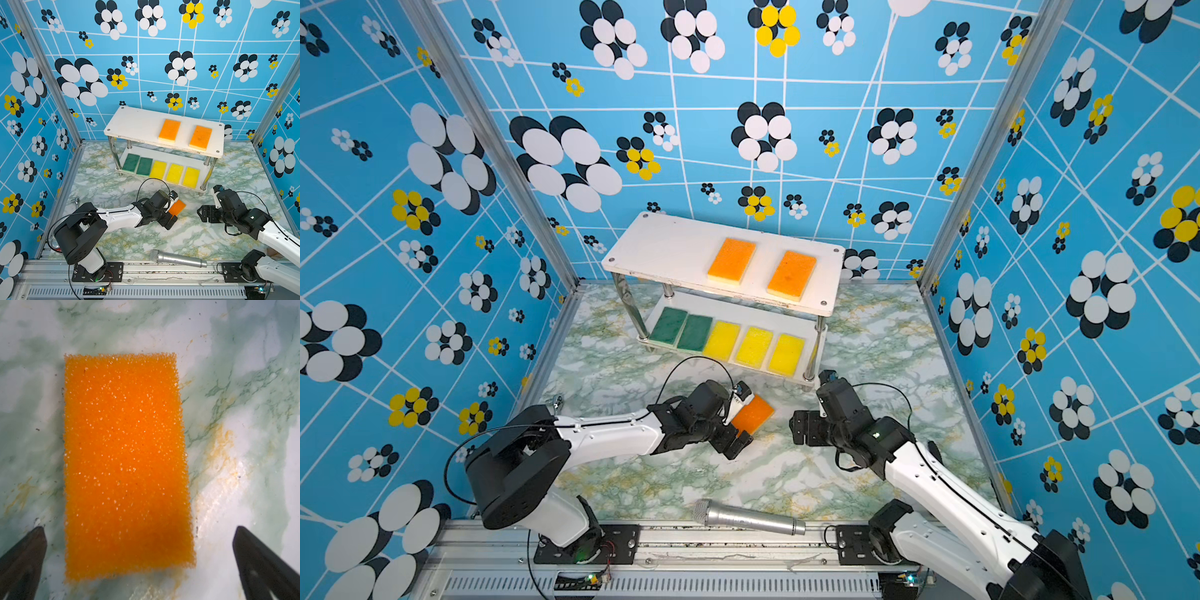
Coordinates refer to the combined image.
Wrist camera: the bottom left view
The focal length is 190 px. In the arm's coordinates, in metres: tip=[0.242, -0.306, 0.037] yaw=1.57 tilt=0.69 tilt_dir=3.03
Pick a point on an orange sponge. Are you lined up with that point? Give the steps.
Orange sponge: pixel (125, 465)
Spot straight below the gripper: (134, 531)
Error right in the image ≈ -0.005 m
Error up in the image ≈ 0.032 m
Image right, in the arm's axes = (cos(yaw), sin(yaw)) = (cos(1.57), sin(1.57)) = (0.001, 1.000)
Image up, in the arm's axes = (-sin(yaw), cos(yaw)) = (-1.000, 0.001)
Move = error right × image right + error up × image up = -0.005 × (0.001, 1.000) + 0.032 × (-1.000, 0.001) = (-0.032, -0.005) m
New position = tip + move = (0.242, -0.306) + (-0.032, -0.005) = (0.210, -0.311) m
Distance to move = √((-0.032)² + (-0.005)²) = 0.032 m
Lined up (within 0.02 m)? 0.032 ≥ 0.02, so no
